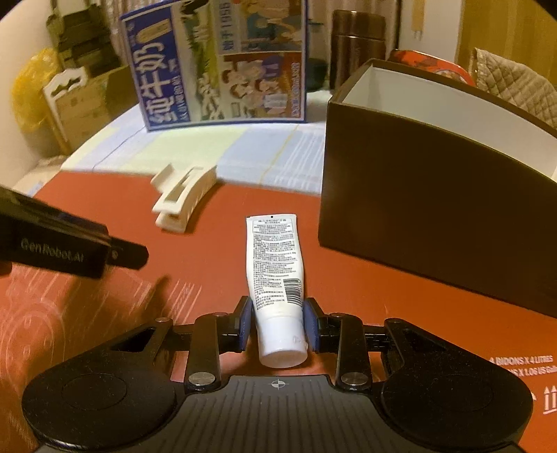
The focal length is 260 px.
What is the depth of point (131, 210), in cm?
25.9
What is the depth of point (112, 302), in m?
0.182
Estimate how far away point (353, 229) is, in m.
0.187
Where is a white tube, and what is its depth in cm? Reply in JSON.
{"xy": [273, 255], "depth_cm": 17.0}
